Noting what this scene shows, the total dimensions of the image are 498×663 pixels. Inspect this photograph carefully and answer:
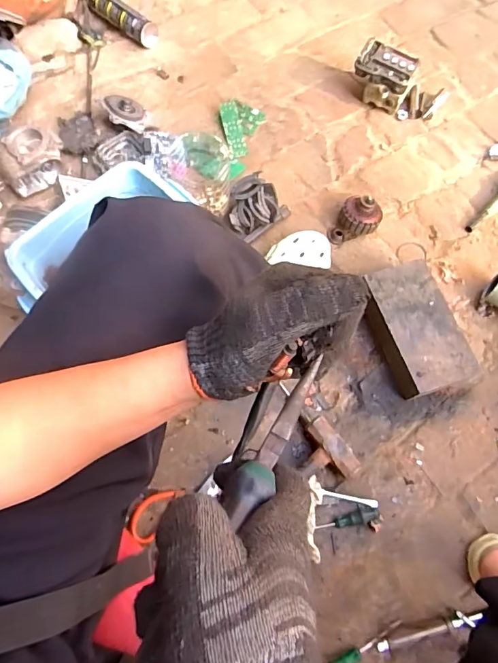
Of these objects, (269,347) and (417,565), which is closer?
(269,347)

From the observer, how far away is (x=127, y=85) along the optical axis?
101.0 cm

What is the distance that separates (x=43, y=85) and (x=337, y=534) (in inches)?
43.65

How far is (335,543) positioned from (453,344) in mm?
367

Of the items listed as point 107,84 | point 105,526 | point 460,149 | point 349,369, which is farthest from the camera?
point 107,84

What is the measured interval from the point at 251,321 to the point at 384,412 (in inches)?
22.16

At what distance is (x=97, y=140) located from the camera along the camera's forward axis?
3.029 ft

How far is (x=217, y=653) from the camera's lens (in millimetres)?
140

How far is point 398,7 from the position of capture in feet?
3.42

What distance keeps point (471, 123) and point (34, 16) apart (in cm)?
99.9

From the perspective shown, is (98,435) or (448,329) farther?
(448,329)

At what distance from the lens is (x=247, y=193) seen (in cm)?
83.1

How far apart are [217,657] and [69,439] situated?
0.18 m

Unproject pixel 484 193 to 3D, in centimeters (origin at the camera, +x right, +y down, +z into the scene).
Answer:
(46.3, -27.2, 87.2)

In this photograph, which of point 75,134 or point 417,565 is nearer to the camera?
point 417,565

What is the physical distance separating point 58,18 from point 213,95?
1.408 feet

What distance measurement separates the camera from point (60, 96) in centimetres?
100.6

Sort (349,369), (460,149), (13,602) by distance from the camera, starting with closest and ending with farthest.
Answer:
(13,602), (349,369), (460,149)

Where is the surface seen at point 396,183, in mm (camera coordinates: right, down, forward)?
(296, -298, 890)

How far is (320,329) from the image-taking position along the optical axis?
253 mm

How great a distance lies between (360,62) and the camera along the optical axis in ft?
2.92

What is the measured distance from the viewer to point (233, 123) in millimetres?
947

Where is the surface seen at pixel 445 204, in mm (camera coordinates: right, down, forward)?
(387, -250, 874)
